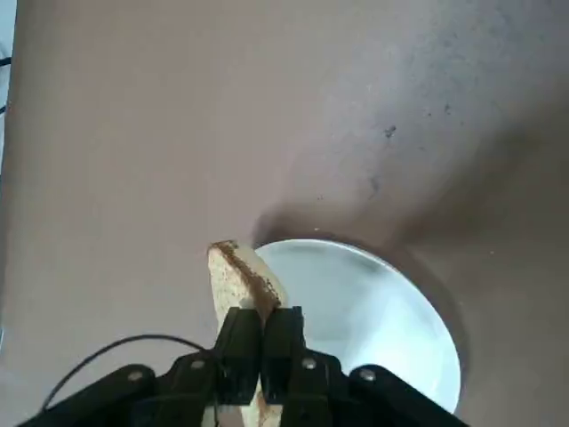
**Question:** How far is point (15, 326) located from point (204, 229), in centimetres? Answer in JSON.
**Answer:** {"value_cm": 44.0}

**Question:** I need the depth offset of point (14, 183) relative to point (204, 229), please. In centimetres, please. Answer in JSON.
**Answer:** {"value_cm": 10.2}

**Question:** How much greater is the camera distance to point (15, 326) than to point (24, 237), in centimetres? Answer in JSON.
**Answer:** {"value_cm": 9.7}

